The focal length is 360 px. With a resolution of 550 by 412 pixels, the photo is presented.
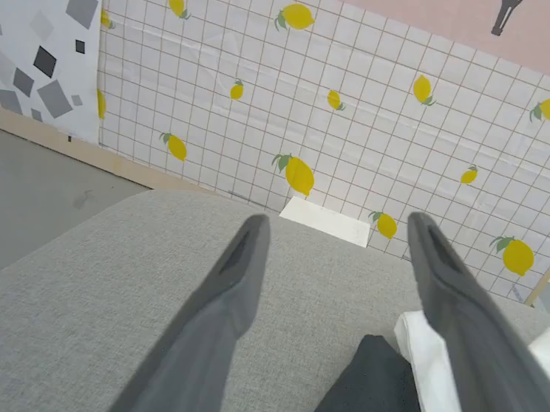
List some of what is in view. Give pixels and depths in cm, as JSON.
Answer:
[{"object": "lemon-patterned panel", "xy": [369, 94], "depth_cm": 80.2}]

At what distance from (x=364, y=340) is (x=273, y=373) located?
3.18 inches

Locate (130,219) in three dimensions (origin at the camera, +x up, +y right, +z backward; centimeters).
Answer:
(-1.2, -13.9, -37.3)

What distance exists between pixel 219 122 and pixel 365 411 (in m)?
0.824

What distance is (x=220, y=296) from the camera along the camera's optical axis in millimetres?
86

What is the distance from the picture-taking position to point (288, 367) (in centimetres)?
24.9

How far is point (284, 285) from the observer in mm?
324

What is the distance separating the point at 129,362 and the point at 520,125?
0.837m

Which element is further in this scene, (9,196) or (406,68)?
(9,196)

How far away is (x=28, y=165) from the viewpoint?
1.095 meters

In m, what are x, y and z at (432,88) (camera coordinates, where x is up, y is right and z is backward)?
(0.260, 0.343, -0.755)

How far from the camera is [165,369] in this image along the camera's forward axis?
69 millimetres

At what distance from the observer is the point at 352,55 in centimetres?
78.2

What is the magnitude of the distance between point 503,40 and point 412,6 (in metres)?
0.199

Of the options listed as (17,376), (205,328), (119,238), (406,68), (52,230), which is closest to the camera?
(205,328)

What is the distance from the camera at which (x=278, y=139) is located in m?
0.918

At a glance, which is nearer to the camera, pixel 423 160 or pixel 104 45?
pixel 423 160

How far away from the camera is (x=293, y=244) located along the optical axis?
0.390 m
